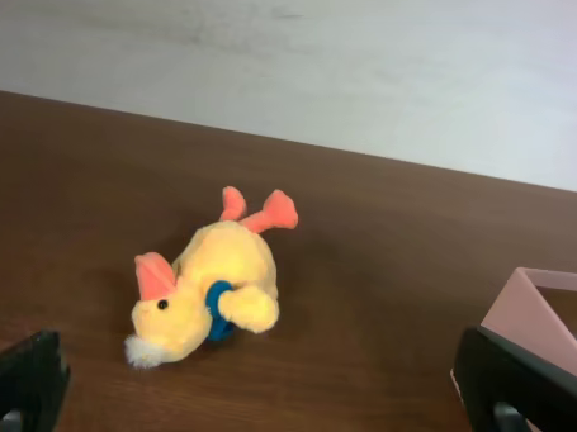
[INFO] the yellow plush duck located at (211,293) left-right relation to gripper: left
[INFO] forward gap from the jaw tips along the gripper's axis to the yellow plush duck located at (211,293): 14.5 centimeters
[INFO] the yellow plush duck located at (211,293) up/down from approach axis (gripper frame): down 9.7 centimeters
